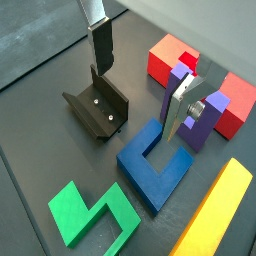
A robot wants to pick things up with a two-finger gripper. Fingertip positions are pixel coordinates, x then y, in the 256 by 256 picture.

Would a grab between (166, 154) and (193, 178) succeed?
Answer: Yes

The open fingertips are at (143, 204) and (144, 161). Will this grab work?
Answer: No

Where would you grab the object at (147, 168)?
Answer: [[131, 196], [155, 168]]

